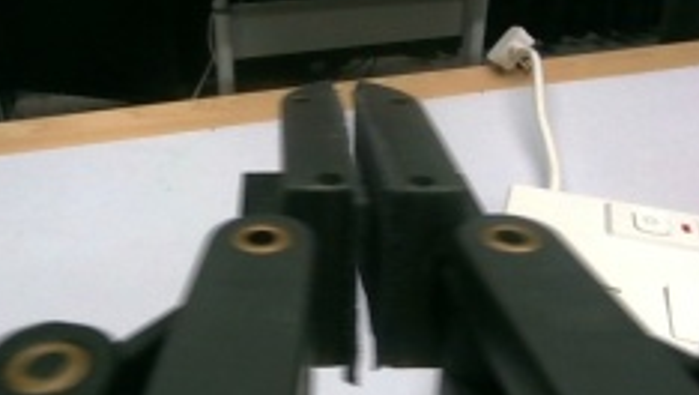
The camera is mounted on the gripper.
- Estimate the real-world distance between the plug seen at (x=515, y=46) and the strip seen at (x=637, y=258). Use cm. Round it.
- It comes to 33 cm.
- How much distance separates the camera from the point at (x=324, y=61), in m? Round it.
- Around 2.09 m.
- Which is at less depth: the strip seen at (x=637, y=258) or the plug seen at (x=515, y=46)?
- The nearer one is the strip.
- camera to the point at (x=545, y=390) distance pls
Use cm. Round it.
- I'd estimate 6 cm.
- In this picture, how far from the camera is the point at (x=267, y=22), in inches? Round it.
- Somewhere near 78 in.
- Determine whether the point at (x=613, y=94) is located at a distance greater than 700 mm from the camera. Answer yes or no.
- no
